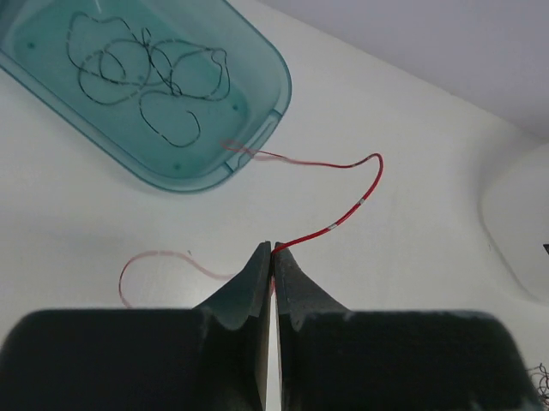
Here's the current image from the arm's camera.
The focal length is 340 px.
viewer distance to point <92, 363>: 30mm
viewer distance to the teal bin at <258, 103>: 487mm
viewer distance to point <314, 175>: 514mm
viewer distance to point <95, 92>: 447mm
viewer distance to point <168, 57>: 487mm
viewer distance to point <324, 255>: 495mm
